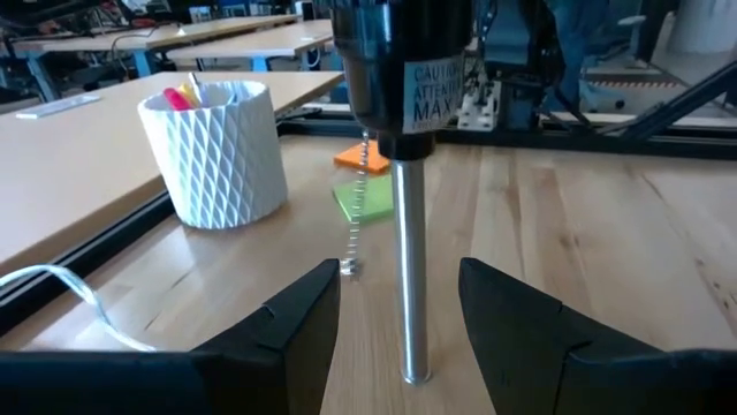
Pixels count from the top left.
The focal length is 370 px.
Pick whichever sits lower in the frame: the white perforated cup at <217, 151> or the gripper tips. the gripper tips
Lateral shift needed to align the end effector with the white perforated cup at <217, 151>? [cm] 14 left
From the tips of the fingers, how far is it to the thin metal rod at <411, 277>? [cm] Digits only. 6
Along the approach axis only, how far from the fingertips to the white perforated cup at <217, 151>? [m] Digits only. 0.22
